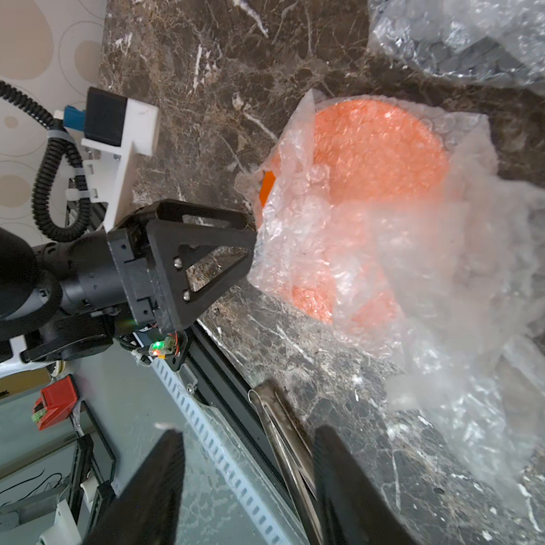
Query: For a straight-on approach to the orange plate near (378,141), what lateral and vertical repositioning does the gripper need first? Answer in cm.
Result: 8.2 to the right and 6.9 up
Query: Along the approach axis only, how far from the fingertips to the orange plate near (378,141)? Answer in cm.
Result: 14.5
